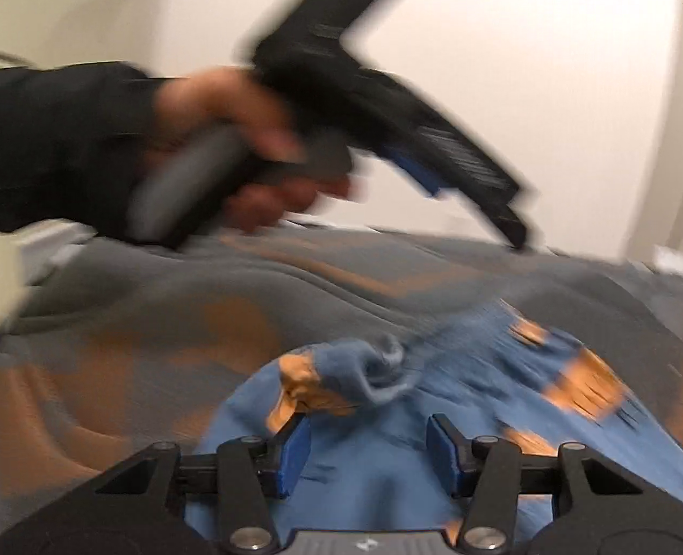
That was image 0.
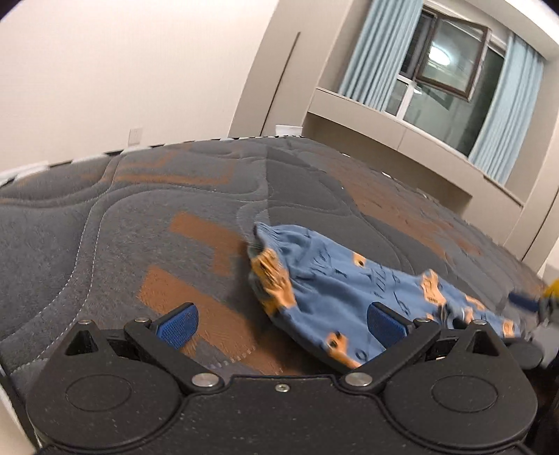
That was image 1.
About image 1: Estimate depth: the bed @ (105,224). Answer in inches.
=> 8.1in
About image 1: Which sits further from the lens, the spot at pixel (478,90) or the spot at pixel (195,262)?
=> the spot at pixel (478,90)
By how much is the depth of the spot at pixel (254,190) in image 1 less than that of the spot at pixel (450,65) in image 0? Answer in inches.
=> 31.2in
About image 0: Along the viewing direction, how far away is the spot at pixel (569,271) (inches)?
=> 20.0in
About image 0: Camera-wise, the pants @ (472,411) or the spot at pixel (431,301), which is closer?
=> the pants @ (472,411)
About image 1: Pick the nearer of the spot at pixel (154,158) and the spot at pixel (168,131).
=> the spot at pixel (154,158)
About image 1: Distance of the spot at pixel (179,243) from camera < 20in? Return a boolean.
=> true
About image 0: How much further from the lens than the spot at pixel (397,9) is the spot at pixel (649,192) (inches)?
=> 13.0in
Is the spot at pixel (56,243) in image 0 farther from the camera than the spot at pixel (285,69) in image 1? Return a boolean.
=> false
